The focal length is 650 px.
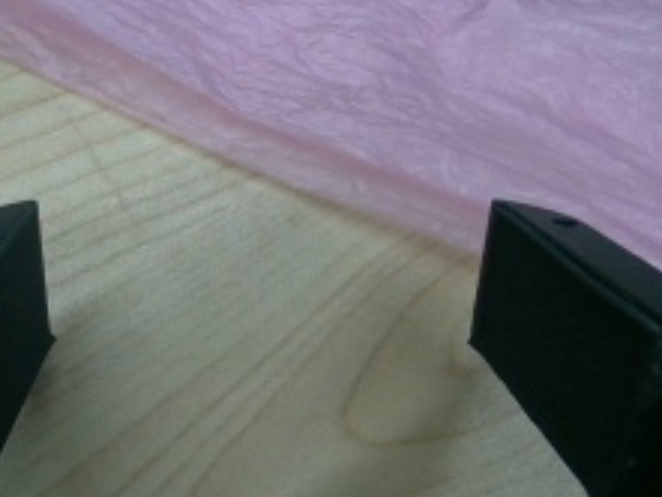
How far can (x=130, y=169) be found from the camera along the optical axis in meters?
0.12

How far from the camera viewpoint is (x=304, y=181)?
0.12 m

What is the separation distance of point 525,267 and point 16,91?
0.10m

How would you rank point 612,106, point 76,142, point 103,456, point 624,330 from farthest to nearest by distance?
point 612,106 > point 76,142 > point 103,456 > point 624,330

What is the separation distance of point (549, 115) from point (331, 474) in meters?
0.08

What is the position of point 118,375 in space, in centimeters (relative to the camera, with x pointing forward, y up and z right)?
(10.1, -2.1, -3.4)

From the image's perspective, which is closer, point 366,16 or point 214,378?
point 214,378

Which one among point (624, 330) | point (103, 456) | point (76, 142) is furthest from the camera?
point (76, 142)

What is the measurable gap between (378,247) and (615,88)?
6.5 centimetres

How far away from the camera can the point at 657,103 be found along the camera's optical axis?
147 millimetres

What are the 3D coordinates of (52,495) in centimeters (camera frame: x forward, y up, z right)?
(9.1, -3.7, -4.1)

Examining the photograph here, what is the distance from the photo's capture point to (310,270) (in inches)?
4.56

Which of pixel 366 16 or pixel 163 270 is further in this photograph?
pixel 366 16

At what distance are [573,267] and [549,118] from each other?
6.5cm

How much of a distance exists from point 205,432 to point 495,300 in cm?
4.7

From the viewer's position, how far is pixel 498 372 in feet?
0.35

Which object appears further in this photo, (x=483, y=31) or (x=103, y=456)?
(x=483, y=31)

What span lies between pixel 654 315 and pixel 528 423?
0.04 metres

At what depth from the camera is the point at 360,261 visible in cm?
11.9

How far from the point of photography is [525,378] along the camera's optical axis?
0.299ft

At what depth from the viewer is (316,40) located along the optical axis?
0.14 meters

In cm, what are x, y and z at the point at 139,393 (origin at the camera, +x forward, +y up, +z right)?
(10.0, -2.3, -3.1)

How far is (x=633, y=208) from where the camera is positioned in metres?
0.13
